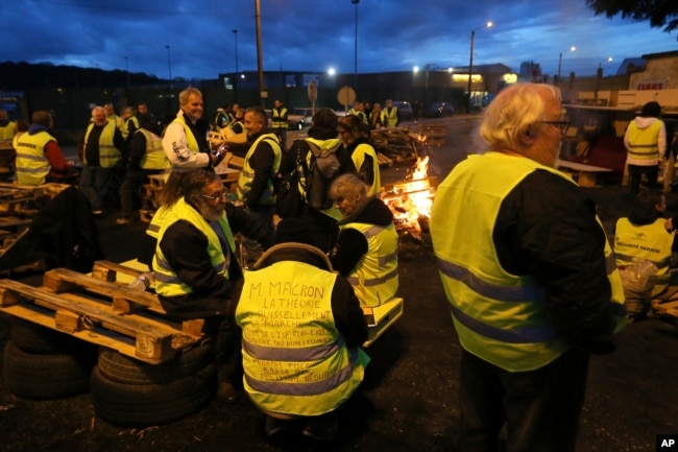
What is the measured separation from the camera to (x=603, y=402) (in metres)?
3.76

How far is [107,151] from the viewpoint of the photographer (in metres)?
9.42

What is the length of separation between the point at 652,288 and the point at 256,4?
57.6 ft

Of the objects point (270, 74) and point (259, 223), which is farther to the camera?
point (270, 74)

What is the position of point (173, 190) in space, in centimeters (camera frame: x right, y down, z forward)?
(-126, -27, 379)

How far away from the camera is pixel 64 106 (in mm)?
25031

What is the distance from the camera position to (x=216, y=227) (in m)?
3.76

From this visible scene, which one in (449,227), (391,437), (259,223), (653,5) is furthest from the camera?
(653,5)

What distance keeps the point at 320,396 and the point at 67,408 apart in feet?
6.94

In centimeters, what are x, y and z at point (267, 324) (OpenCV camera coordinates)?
(-40, 54, 277)

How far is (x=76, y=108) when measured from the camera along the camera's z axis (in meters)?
25.4

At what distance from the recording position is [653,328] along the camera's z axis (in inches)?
196

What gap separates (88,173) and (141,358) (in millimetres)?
7654

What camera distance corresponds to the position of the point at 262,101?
20.5 m

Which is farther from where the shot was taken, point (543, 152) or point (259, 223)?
point (259, 223)

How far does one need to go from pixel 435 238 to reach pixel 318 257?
2.75 ft

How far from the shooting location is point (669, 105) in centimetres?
1316

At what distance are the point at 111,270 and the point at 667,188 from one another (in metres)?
11.8

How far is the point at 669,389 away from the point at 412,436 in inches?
85.4

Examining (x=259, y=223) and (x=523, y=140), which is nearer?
(x=523, y=140)

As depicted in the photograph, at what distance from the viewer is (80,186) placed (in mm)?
9859

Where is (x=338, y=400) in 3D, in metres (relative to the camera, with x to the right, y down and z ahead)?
(0.00, 1.04, 2.99)

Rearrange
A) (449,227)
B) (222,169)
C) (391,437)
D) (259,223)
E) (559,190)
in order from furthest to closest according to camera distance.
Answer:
(222,169)
(259,223)
(391,437)
(449,227)
(559,190)
